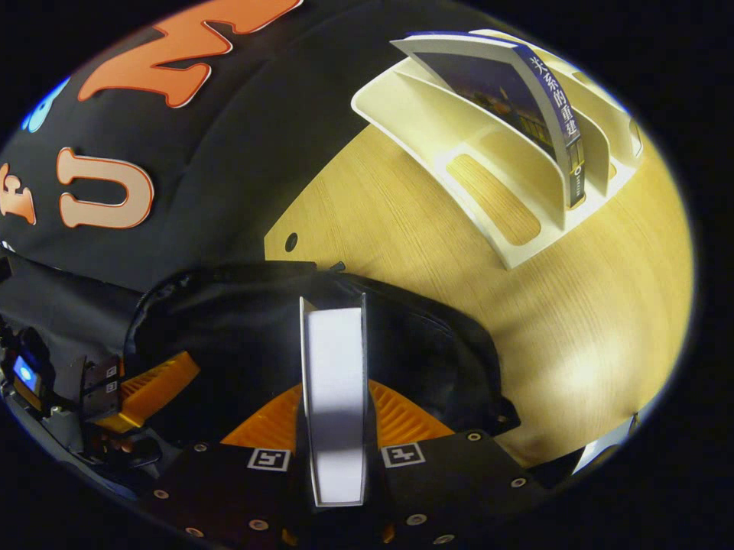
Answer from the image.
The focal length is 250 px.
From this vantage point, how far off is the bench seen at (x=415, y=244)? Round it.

Depth: 37 centimeters.

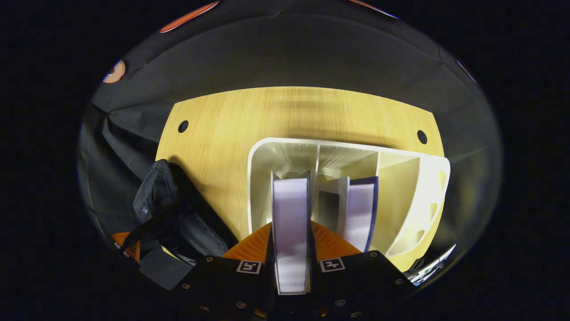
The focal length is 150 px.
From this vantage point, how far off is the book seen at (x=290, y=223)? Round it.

Depth: 13 centimeters.

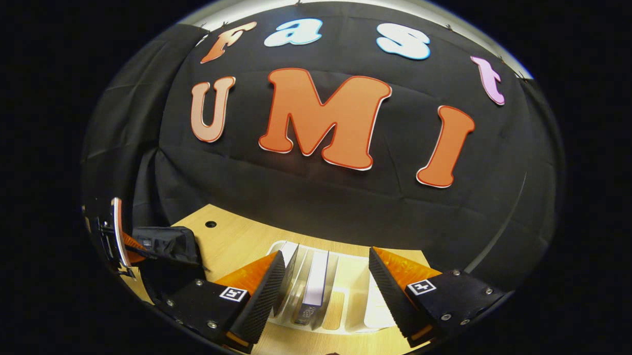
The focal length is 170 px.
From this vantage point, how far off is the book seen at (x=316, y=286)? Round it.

Depth: 21 centimeters.

